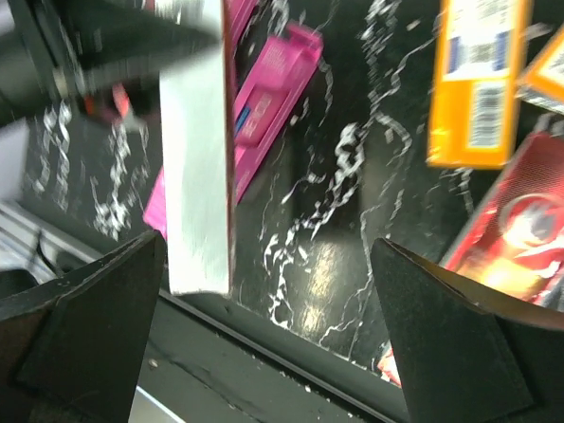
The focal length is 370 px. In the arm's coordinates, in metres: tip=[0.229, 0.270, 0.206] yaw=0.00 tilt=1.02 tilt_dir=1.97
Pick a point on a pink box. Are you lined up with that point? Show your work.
Pink box: at (284, 67)
Spot straight below the gripper: (390, 228)
Offset right in the image ≈ -0.076 m
Offset up in the image ≈ 0.139 m
Image right, in the arm's axes = (cos(yaw), sin(yaw)) = (cos(0.00), sin(0.00)) = (1.000, 0.000)
Image up, in the arm's axes = (-sin(yaw), cos(yaw)) = (0.000, 1.000)
Move = offset right × image right + offset up × image up = -0.076 × (1.000, 0.000) + 0.139 × (0.000, 1.000) = (-0.076, 0.139) m
New position = tip + move = (0.229, 0.270) + (-0.076, 0.139) = (0.153, 0.409) m
Length of the move = √((-0.076)² + 0.139²) = 0.158 m
Lined up (within 0.02 m)? 0.158 ≥ 0.02, so no
